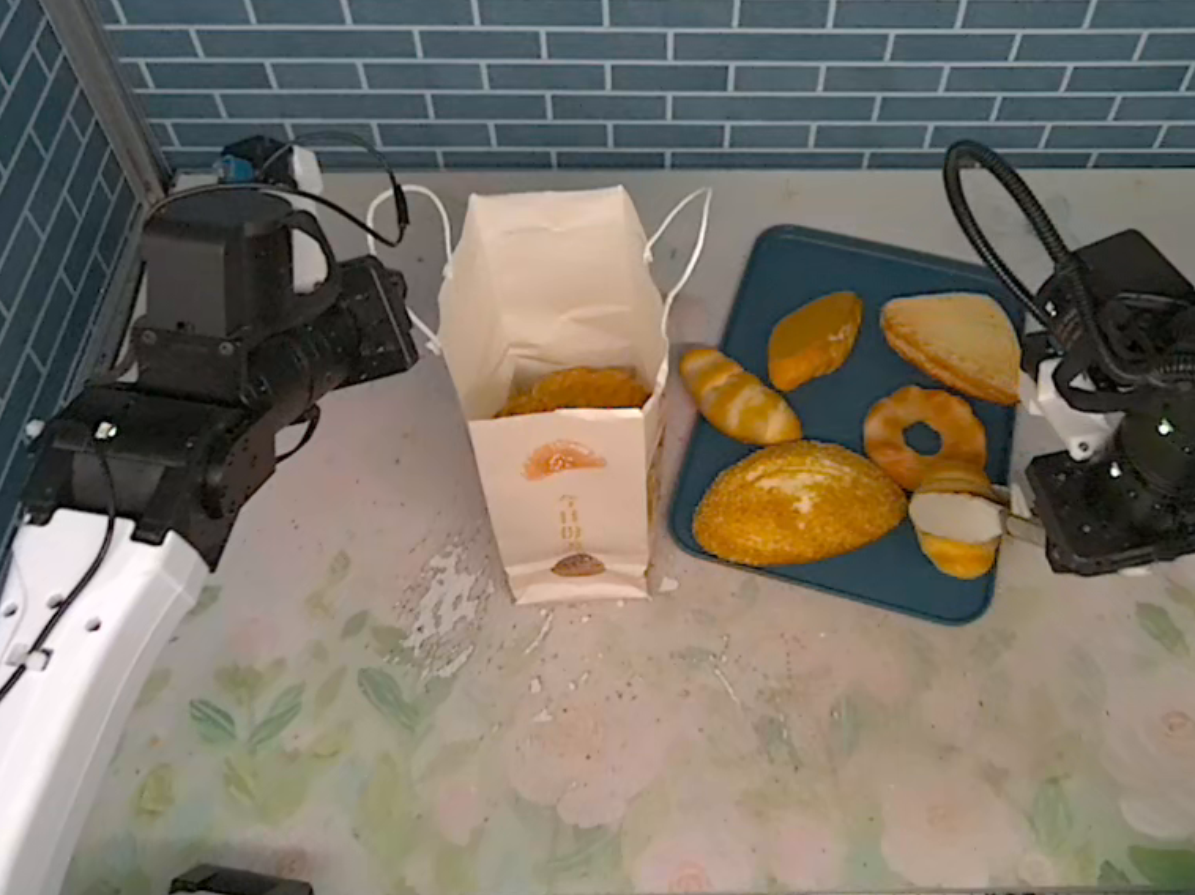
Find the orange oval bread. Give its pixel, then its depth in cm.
(814, 337), 104.5 cm
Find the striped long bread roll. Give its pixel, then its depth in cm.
(730, 393), 101.8 cm
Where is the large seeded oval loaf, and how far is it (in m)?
(779, 505), 0.930 m
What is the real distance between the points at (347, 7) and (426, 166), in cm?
21.4
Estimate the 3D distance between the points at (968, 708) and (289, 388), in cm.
58.4
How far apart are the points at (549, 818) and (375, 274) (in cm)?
44.1
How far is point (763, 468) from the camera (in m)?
0.950
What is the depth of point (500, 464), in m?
0.782
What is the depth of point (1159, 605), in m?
0.940
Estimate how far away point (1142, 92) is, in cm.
120.1
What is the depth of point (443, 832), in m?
0.824
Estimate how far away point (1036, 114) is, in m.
1.227
